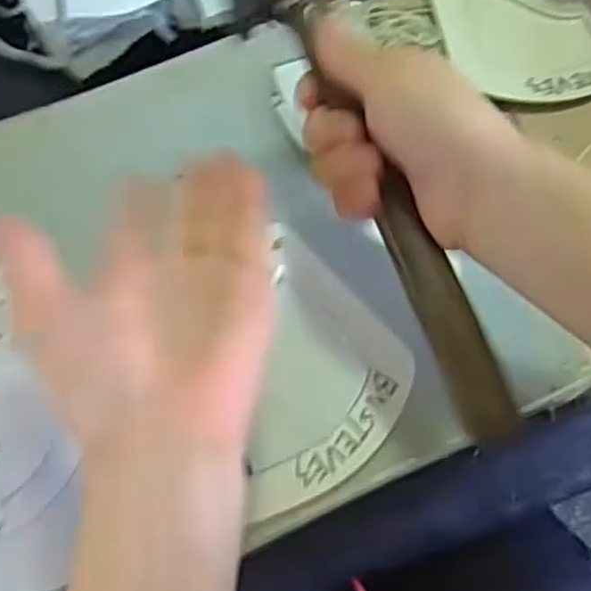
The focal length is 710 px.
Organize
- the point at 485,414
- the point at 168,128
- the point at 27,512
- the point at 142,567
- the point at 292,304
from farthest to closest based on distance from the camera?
the point at 168,128 → the point at 292,304 → the point at 27,512 → the point at 485,414 → the point at 142,567

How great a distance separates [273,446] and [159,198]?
5.09 inches

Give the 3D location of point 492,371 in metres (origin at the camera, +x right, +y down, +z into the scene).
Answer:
(0.079, 0.031, 0.283)

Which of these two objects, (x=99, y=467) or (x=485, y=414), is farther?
(x=485, y=414)

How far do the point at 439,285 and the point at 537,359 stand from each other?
3.50 inches

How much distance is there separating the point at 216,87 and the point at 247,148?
0.140 ft

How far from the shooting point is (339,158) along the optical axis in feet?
1.03

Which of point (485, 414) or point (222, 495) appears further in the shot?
point (485, 414)

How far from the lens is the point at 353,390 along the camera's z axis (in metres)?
0.35

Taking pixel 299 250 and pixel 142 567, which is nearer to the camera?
pixel 142 567

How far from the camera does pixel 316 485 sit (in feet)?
1.09

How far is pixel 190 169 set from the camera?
1.107 feet

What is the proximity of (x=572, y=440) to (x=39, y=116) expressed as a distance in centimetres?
36.3

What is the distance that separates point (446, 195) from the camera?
289 millimetres

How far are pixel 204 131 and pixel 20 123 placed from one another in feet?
0.36

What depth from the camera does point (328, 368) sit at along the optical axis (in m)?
0.36

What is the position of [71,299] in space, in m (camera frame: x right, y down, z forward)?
(-0.082, 0.002, 0.262)

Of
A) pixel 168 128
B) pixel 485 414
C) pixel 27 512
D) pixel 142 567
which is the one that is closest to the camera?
pixel 142 567

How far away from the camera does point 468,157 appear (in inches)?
11.07

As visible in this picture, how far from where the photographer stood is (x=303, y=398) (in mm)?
354

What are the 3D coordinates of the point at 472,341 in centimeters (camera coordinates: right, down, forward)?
(7.2, 1.9, 28.8)

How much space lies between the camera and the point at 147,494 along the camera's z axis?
0.753 ft
